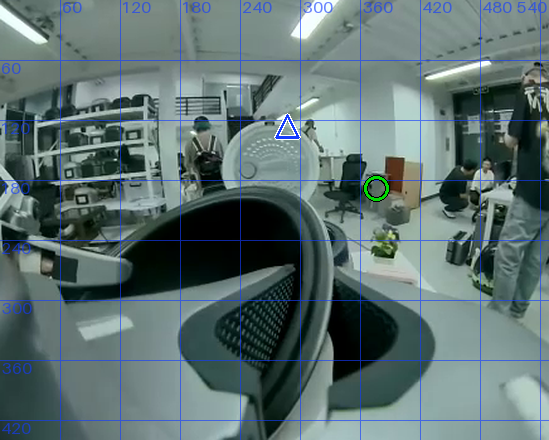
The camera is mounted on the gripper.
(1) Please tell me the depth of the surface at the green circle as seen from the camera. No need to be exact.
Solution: 10 feet
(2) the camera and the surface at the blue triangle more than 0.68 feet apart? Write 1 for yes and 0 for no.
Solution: 1
